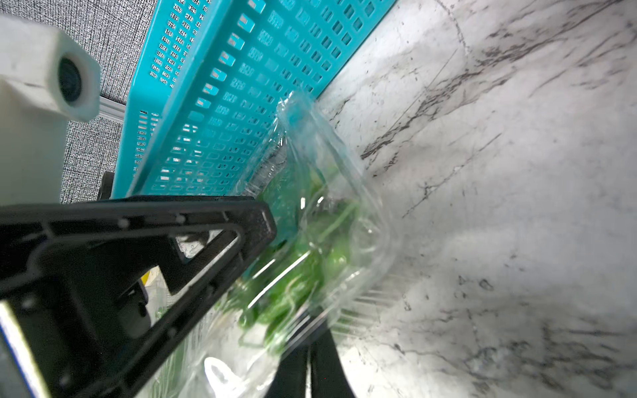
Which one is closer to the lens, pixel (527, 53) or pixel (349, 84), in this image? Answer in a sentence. It's pixel (527, 53).
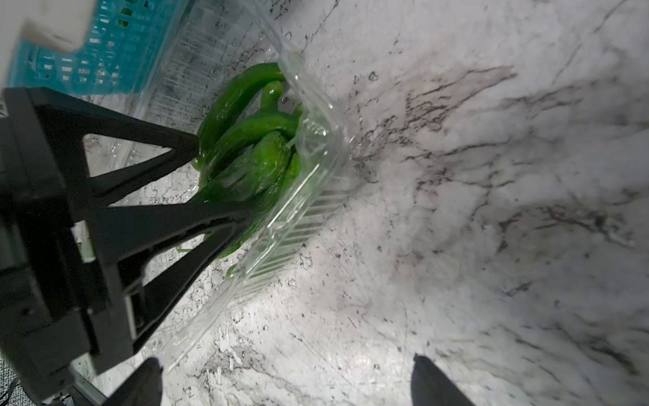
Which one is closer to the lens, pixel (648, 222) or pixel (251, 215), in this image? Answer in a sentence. It's pixel (648, 222).
